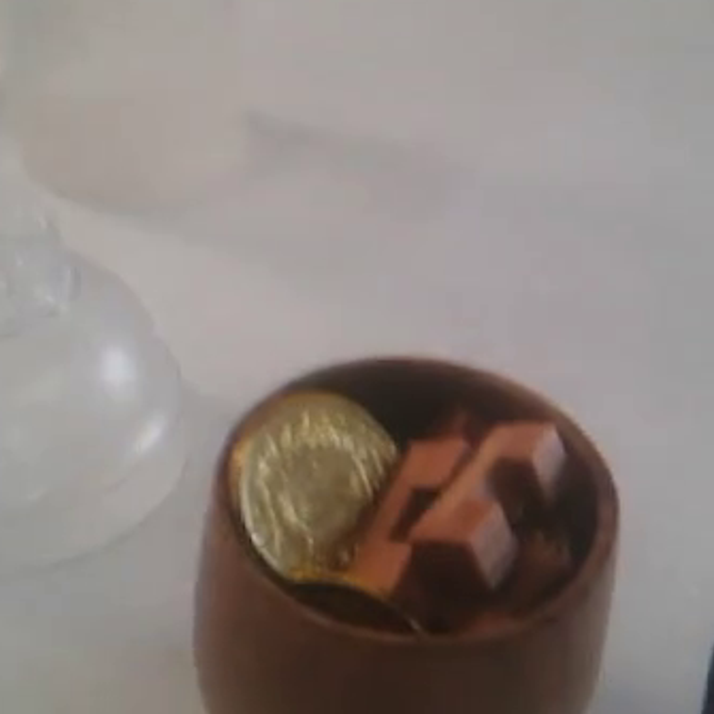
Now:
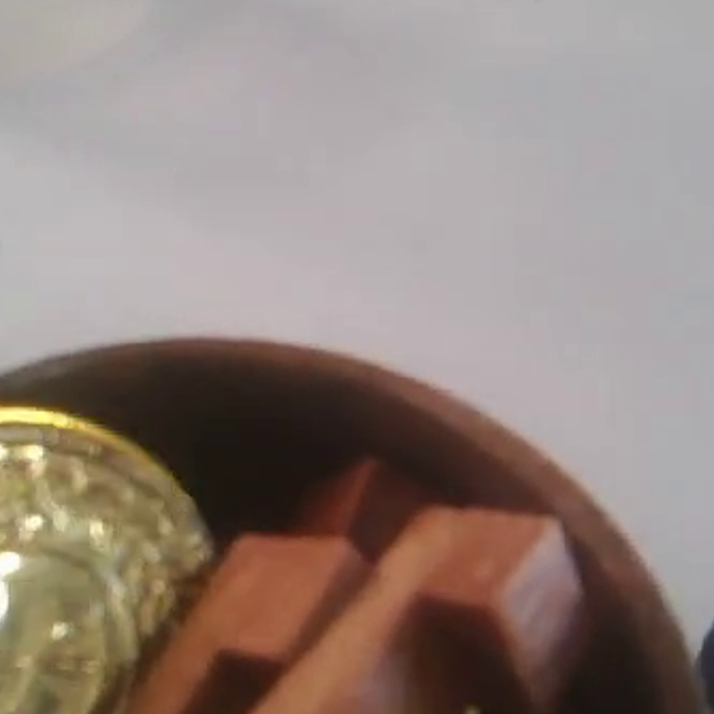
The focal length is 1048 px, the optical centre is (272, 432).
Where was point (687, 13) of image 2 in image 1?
[627, 153]
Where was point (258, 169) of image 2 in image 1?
[342, 268]
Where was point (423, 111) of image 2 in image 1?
[449, 226]
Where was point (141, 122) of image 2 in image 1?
[256, 237]
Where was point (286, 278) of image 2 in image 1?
[371, 340]
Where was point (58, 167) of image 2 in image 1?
[205, 269]
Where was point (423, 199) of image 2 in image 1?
[455, 287]
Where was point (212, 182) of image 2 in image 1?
[311, 277]
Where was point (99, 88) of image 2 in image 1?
[222, 213]
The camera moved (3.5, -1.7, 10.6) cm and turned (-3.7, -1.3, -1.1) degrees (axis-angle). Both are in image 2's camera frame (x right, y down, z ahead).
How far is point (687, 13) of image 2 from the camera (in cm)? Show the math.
In image 1: (627, 153)
Lens distortion: small
Without the rotation = (627, 153) rotated by (3.7, 1.3, 1.1) degrees = (667, 84)
Shift in y = 84 - 13 = 71 px
Pixels from centre = 84 - 432 = -348 px
Depth = (focal length × move down - pixels from centre × move ahead) / shift = (1048 × (-1.7) - (-348) × 10.6) / 71 = (-1781.6 - (-3688.8)) / 71 = 1907.2 / 71 = 26.9 cm
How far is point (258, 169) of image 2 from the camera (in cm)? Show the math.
In image 1: (342, 268)
Lens distortion: small
Without the rotation = (342, 268) rotated by (3.7, 1.3, 1.1) degrees = (371, 199)
Shift in x = 371 - 258 = 113 px
Pixels from centre = 371 - 272 = 99 px
Depth = (focal length × move right - pixels from centre × move ahead) / shift = (1048 × 3.5 - 99 × 10.6) / 113 = (3668 - 1049.4) / 113 = 2618.6 / 113 = 23.2 cm
